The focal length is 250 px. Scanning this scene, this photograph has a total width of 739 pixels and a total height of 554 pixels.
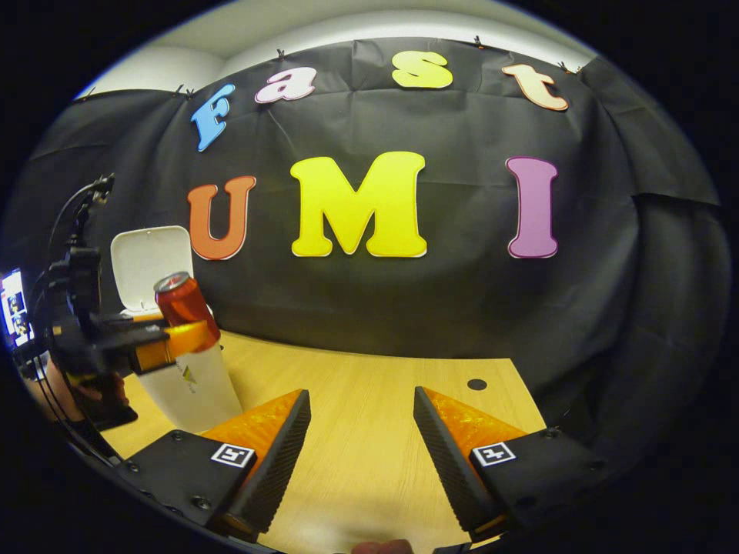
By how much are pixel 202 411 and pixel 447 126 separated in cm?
96.6

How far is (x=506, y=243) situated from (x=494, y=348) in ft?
1.225

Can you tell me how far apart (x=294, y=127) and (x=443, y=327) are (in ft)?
2.685

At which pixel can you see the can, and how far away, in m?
(181, 302), 0.265 m

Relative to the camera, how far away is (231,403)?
40.0cm

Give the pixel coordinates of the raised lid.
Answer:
(148, 258)

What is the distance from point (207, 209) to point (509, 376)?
3.824ft

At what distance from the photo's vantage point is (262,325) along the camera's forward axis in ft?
2.526

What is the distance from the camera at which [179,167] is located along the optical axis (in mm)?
710

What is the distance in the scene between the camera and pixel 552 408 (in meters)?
0.635

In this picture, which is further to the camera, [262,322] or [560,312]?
[262,322]

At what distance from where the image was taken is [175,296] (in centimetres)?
25.9

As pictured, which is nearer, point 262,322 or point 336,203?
point 336,203

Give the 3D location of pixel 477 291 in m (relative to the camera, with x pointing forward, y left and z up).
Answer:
(0.615, -0.290, -0.042)

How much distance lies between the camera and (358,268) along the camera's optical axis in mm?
655

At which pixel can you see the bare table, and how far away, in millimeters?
(362,362), 715 millimeters

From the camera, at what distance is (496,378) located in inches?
23.54

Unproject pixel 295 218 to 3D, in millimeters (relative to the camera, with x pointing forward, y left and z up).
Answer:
(654, 208, 189)

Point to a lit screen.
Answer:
[13, 308]

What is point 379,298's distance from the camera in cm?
67.0
